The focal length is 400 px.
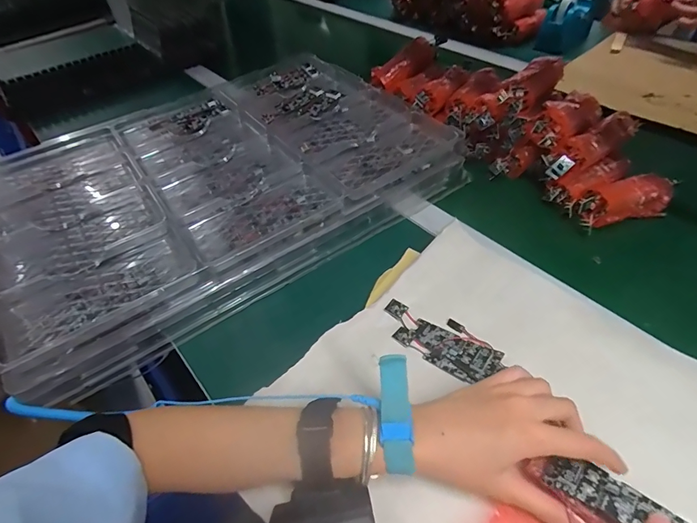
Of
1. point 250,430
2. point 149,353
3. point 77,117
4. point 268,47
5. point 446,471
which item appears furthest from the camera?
point 268,47

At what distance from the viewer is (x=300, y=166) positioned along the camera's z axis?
0.508m

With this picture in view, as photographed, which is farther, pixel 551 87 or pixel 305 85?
pixel 305 85

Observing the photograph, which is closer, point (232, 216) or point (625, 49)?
point (232, 216)

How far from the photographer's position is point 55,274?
418 millimetres

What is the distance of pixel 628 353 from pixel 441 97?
1.356ft

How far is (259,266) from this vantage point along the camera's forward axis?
413mm

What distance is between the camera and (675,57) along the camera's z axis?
30.07 inches

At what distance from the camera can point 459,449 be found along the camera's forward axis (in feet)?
0.894

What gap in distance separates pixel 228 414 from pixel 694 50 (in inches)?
41.72

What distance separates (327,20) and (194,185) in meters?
0.970

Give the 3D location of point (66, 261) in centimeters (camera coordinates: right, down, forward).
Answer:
(-30.6, 0.0, 43.3)

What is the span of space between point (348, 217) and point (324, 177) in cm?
8.1

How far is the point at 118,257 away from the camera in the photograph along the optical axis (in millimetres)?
429

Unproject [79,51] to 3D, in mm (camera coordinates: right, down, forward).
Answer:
(-686, -534, 1018)

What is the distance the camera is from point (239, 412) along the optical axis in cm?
31.5

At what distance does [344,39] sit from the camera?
128.3 centimetres

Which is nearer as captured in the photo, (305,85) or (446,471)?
(446,471)

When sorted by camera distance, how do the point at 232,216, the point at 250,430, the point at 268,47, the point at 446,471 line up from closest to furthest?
the point at 446,471
the point at 250,430
the point at 232,216
the point at 268,47

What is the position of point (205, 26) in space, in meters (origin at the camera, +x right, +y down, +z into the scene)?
(-0.291, -0.478, 0.815)

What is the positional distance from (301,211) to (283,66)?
0.394 metres

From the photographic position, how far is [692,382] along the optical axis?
32.3cm

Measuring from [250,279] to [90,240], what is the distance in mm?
197
